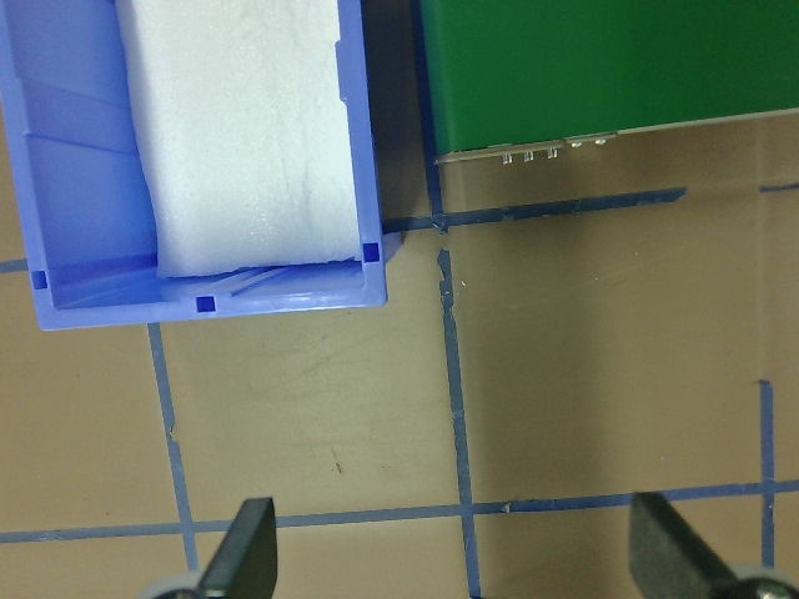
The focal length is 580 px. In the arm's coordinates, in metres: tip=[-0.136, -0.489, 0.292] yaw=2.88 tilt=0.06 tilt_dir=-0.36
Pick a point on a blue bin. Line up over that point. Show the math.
Blue bin: pixel (79, 177)
Going straight down, the gripper lands at: (443, 333)
Offset right in the picture ≈ -0.224 m
Offset up in the picture ≈ 0.116 m
Picture right, in the arm's axes = (cos(yaw), sin(yaw)) = (cos(2.88), sin(2.88)) = (-0.966, 0.259)
Picture up, in the arm's axes = (-sin(yaw), cos(yaw)) = (-0.259, -0.966)
Move = offset right · picture right + offset up · picture up = -0.224 · (-0.966, 0.259) + 0.116 · (-0.259, -0.966) = (0.186, -0.170) m
Target = tip + move = (-0.136, -0.489) + (0.186, -0.170) = (0.050, -0.659) m
Distance to move = √(0.186² + (-0.170)²) = 0.252 m
Lined up to begin with (within 0.02 m)? 0.252 ≥ 0.02, so no
